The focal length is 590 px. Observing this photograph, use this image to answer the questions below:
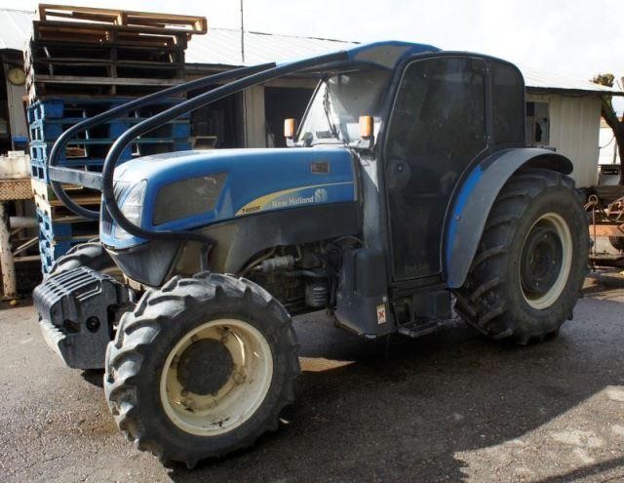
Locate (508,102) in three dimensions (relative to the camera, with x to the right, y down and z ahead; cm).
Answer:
(148, -104, 446)

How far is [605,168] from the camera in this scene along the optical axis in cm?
1756

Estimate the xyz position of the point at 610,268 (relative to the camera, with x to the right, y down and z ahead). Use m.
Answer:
(3.43, 0.31, 6.79)

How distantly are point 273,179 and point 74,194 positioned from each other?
312cm

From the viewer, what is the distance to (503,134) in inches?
175

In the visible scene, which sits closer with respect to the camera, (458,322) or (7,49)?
(458,322)

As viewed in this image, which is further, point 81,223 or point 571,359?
point 81,223

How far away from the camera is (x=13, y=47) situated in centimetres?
813

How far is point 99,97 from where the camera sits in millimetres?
5859

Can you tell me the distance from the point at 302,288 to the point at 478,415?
136 cm

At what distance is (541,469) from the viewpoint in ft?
9.58

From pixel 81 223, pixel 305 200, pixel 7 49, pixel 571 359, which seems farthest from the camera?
pixel 7 49

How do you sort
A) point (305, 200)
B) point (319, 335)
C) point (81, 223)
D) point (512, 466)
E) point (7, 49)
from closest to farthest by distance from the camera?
point (512, 466), point (305, 200), point (319, 335), point (81, 223), point (7, 49)

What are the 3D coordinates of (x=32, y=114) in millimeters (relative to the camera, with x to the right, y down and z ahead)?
(-2994, -1358, 6344)

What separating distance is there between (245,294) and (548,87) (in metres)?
11.8

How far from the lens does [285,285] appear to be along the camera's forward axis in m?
3.93

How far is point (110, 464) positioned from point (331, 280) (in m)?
1.72

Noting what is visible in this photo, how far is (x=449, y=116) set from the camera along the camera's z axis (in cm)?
411

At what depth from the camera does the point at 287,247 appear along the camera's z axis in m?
3.84

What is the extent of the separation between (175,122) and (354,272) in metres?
3.13

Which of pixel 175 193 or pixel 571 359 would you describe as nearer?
pixel 175 193

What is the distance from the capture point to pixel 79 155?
6.42m

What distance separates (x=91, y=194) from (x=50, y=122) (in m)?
0.78
